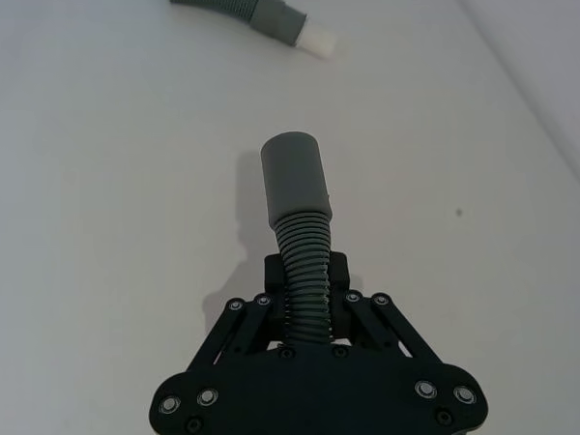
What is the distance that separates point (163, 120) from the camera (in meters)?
0.26

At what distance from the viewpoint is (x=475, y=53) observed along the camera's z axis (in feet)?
1.26

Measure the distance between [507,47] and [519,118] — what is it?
0.11 metres

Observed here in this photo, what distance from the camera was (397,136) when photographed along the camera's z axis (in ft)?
1.05

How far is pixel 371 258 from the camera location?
282 millimetres

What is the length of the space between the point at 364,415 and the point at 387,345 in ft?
0.13

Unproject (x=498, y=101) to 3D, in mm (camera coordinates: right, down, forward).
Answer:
(203, -114, 368)

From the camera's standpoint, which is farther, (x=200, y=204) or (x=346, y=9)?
(x=346, y=9)

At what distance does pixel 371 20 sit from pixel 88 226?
12.36 inches

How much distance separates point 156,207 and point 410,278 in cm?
18.7

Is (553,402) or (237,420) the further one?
(553,402)

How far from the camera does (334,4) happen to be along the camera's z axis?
363 millimetres

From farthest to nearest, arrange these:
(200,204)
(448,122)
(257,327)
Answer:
(448,122)
(200,204)
(257,327)

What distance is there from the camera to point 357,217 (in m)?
0.29

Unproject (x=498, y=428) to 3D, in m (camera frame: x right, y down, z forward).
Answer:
(0.145, 0.147, 0.260)

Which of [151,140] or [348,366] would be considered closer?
[348,366]

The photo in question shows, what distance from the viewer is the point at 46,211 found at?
0.711 feet

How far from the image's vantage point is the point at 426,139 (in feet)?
1.07

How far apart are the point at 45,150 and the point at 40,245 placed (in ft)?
0.20

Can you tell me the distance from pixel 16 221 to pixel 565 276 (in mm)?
404

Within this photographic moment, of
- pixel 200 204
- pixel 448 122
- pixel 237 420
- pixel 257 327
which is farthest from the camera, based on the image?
pixel 448 122

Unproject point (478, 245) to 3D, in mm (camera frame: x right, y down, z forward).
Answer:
(154, 22, 307)

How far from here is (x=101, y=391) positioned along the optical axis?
0.19 m
